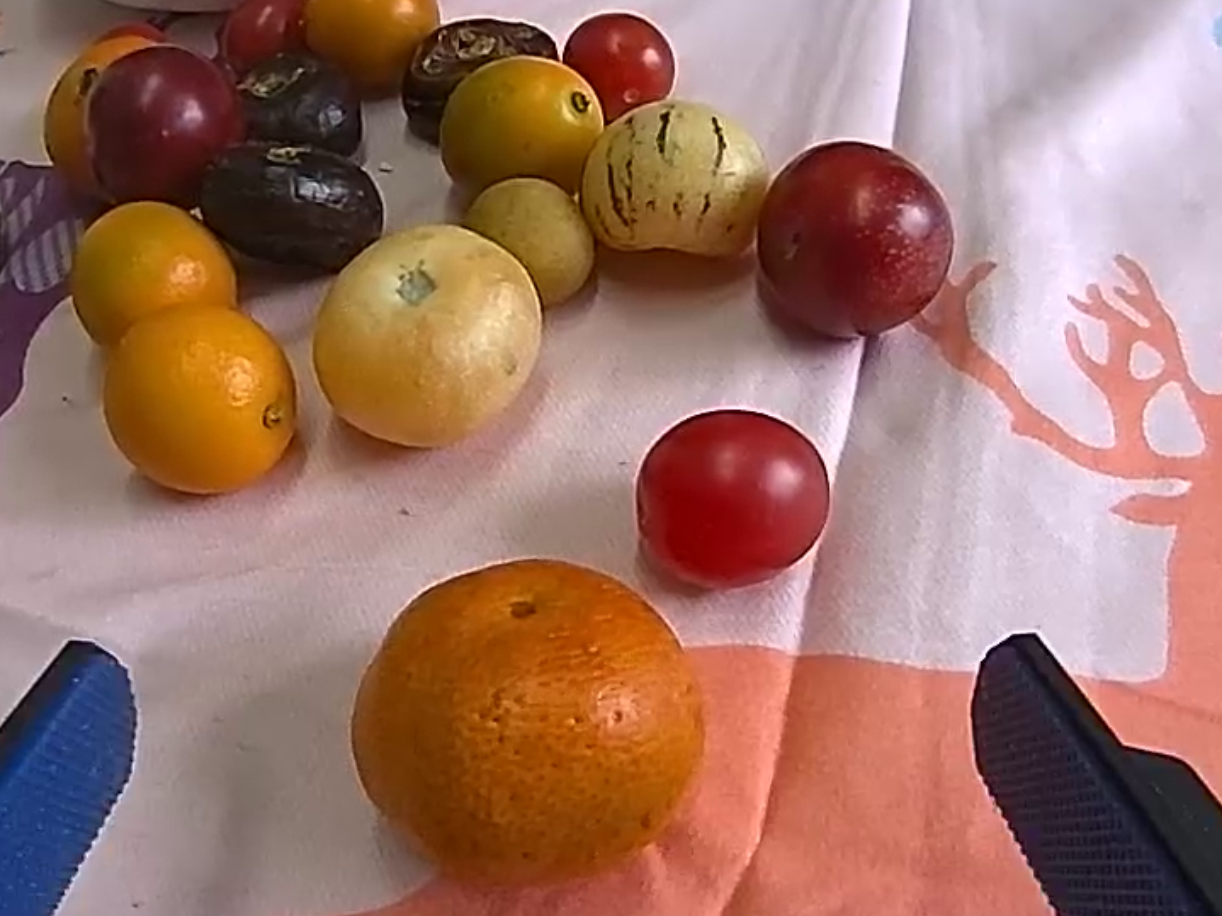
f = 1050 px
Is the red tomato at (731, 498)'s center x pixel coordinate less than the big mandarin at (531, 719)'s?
no

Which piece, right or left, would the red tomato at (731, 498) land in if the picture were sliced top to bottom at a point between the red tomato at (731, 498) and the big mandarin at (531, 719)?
right

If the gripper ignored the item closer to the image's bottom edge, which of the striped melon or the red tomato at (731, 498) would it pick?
the striped melon

